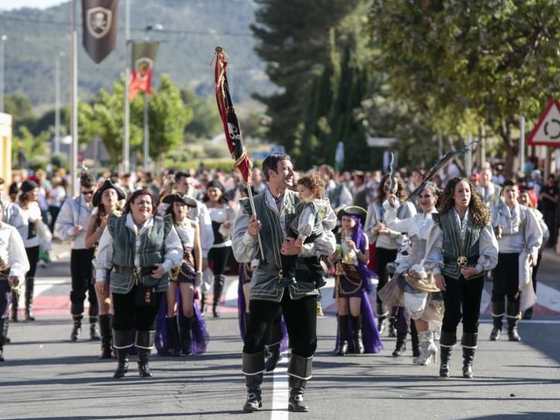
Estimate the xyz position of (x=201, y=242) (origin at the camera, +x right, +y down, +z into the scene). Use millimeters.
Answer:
(-1004, 418, 15464)

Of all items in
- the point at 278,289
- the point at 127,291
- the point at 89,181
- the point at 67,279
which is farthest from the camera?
the point at 67,279

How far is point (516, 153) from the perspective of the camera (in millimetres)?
35795

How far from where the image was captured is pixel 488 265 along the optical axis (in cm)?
1071

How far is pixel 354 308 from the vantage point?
12.6m

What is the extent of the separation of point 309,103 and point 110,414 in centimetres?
6548

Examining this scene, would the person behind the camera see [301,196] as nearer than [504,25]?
Yes

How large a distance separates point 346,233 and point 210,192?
17.1 ft

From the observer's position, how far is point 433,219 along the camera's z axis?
11029mm

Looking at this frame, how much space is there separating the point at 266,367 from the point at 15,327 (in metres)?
5.26

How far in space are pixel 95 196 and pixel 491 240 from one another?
13.7 feet

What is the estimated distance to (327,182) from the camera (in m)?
29.0

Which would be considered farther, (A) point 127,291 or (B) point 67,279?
(B) point 67,279

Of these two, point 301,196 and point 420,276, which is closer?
point 301,196

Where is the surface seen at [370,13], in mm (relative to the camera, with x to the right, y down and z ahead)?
(2053, -4440, 27260)

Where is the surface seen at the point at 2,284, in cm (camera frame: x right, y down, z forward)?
(-279, 75, 1217)

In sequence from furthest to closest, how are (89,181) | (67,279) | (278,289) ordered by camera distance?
(67,279)
(89,181)
(278,289)

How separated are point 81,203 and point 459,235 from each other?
540cm

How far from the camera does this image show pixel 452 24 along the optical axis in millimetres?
24619

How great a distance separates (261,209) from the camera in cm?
902

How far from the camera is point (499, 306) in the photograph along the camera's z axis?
1402 centimetres

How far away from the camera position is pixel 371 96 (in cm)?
6515

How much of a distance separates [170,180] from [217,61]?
628cm
